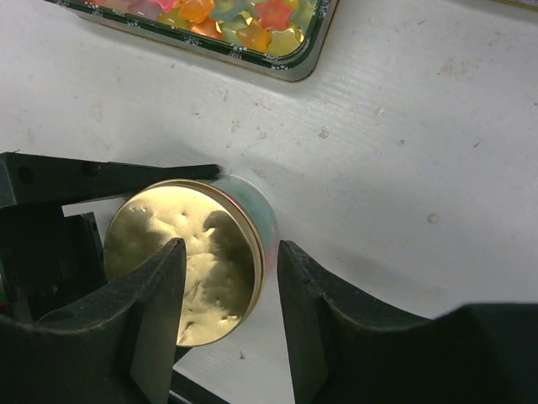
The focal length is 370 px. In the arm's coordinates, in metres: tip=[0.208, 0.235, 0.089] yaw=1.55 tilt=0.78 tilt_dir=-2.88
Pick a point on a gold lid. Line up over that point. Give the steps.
Gold lid: at (181, 209)
Spot straight below the gripper: (241, 237)
Error right in the image ≈ -0.029 m
Error up in the image ≈ 0.011 m
Image right, in the arm's axes = (cos(yaw), sin(yaw)) = (cos(1.55), sin(1.55)) = (0.021, 1.000)
Image up, in the arm's axes = (-sin(yaw), cos(yaw)) = (-1.000, 0.021)
Move = error right * image right + error up * image up = -0.029 * (0.021, 1.000) + 0.011 * (-1.000, 0.021) = (-0.012, -0.029) m
Goal = tip + move = (0.208, 0.235) + (-0.012, -0.029) = (0.196, 0.206) m
Length of the move = sqrt((-0.012)^2 + (-0.029)^2) = 0.031 m
Lined up to begin with (within 0.02 m)? 0.031 >= 0.02, so no
